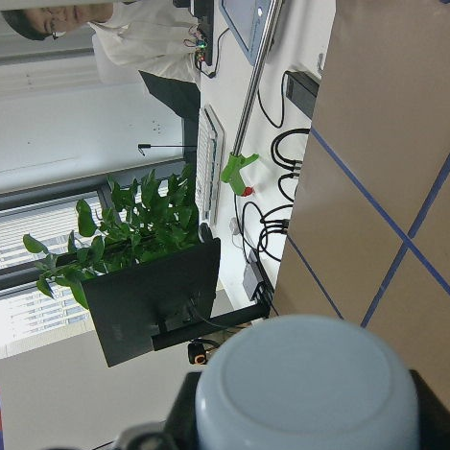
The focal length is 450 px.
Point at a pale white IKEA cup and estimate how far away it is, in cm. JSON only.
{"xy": [298, 388], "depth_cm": 11.6}
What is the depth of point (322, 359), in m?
0.125
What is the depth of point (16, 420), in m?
2.241
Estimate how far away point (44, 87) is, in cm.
329.0
